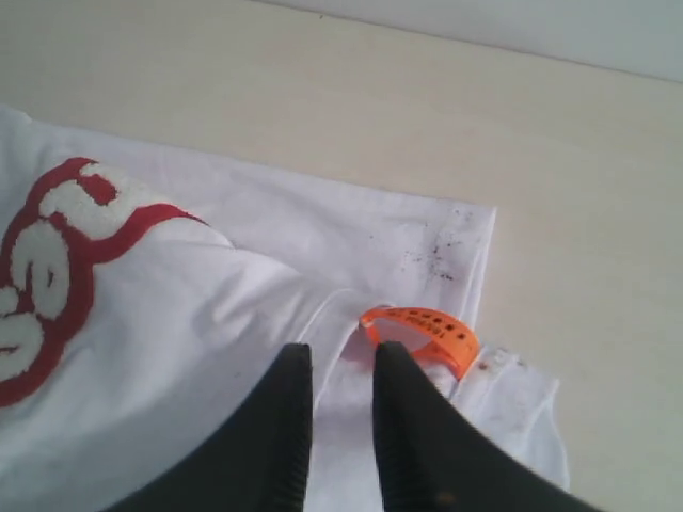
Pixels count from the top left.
What's the distance from my viewpoint to the spot at pixel [544, 364]?
A. 32.1 cm
B. 22.9 cm
B. 22.9 cm

i need the depth for the spot at pixel [209, 322]
A. 26.2 cm
B. 13.0 cm
A. 26.2 cm

Which is the far one, the spot at pixel [679, 58] or the spot at pixel [84, 28]?
A. the spot at pixel [679, 58]
B. the spot at pixel [84, 28]
B. the spot at pixel [84, 28]

